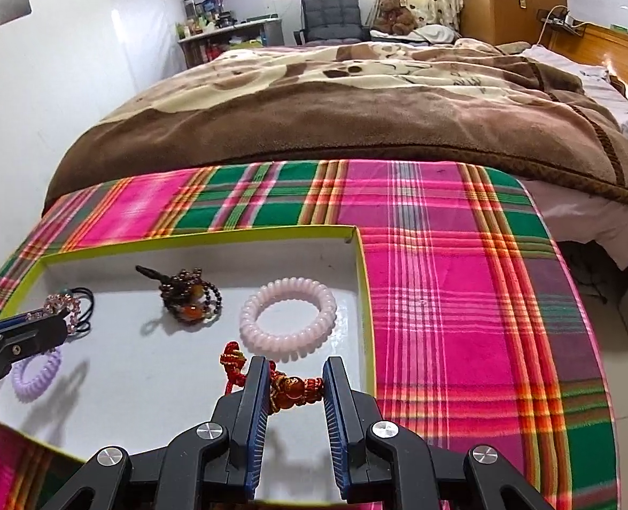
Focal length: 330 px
less depth (the spot at pixel 457,402 vs the spot at pixel 298,504): the spot at pixel 298,504
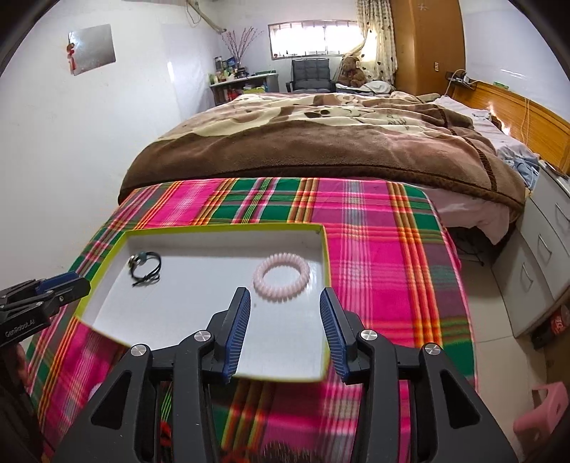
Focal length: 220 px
less depth (the spot at pixel 363,99 vs the spot at pixel 347,348): the spot at pixel 347,348
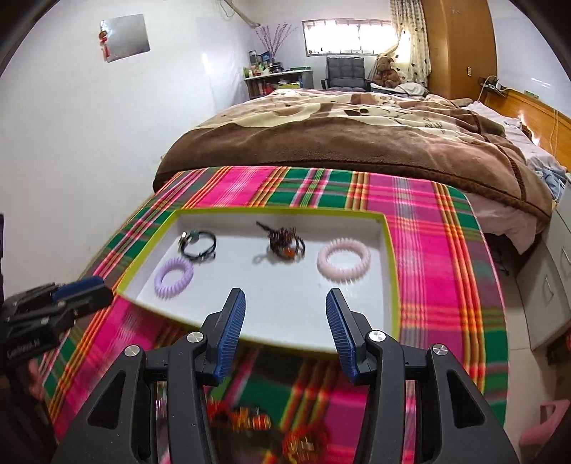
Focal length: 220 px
less depth (the spot at pixel 423,251 vs the spot at pixel 383,152): the spot at pixel 423,251
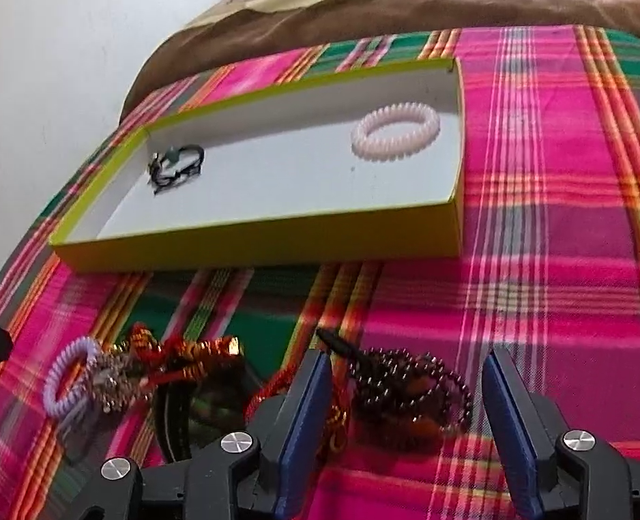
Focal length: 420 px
less depth (the spot at pixel 151,252 vs the spot at pixel 356,123): the spot at pixel 151,252
